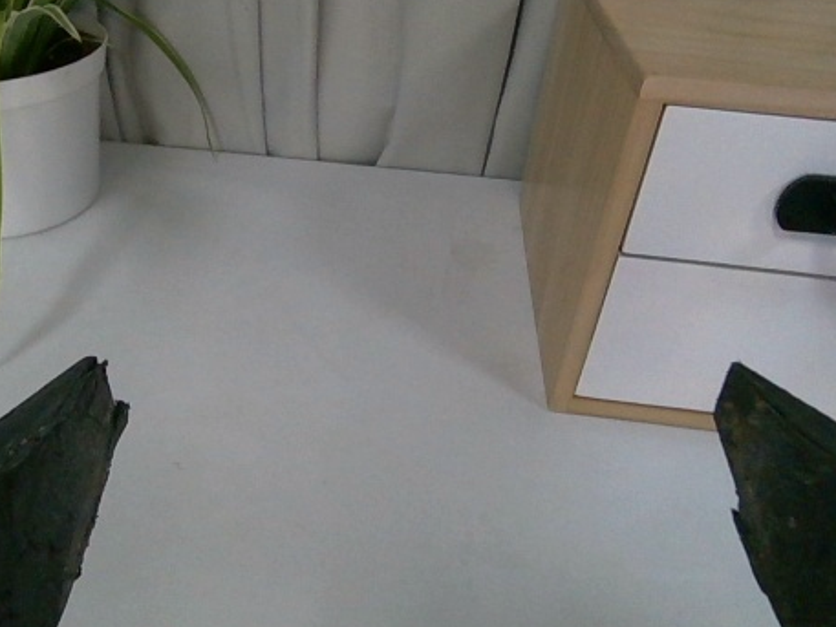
What distance along the pointing axis separates the jaws from the drawer at pixel x=707, y=178 (inches)? Answer in JSON.

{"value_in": 9.1}

